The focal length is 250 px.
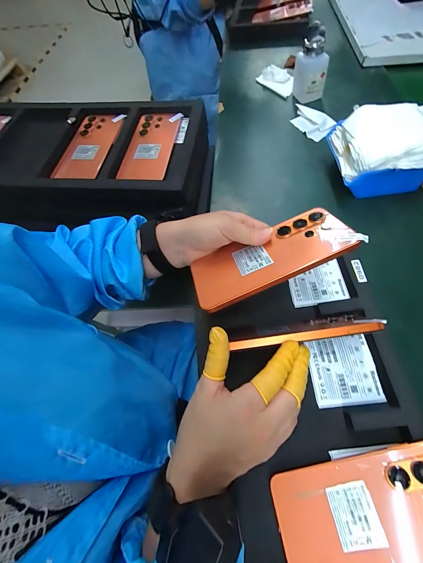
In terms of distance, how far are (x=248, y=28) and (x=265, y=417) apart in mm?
940

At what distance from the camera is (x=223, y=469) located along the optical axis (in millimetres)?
211

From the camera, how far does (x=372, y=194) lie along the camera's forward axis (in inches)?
14.07

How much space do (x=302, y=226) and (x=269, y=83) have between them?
1.664ft

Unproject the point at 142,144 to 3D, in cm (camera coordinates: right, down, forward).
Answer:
(-11.7, -24.0, 40.8)

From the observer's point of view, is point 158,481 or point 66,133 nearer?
point 158,481

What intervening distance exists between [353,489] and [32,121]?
733 mm

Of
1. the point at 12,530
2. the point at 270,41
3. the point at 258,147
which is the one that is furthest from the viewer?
the point at 270,41

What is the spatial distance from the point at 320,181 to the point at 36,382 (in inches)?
18.28

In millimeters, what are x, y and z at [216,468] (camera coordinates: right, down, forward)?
(6, 143, 210)

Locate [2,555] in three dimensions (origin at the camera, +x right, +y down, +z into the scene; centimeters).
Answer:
(-11.6, 15.1, 16.8)

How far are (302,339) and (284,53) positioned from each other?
2.439ft

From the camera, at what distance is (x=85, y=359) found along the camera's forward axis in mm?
240

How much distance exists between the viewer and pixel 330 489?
0.239 metres

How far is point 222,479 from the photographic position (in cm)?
21.5

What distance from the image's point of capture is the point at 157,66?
0.846 m

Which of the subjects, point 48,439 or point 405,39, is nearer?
point 48,439

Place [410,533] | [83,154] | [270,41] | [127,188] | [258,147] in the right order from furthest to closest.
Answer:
[270,41]
[258,147]
[83,154]
[127,188]
[410,533]

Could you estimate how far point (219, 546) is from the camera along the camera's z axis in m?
0.165

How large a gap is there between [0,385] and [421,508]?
335 mm

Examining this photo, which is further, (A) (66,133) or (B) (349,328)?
(A) (66,133)

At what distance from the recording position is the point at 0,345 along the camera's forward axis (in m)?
0.189

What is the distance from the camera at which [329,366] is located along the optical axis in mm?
285
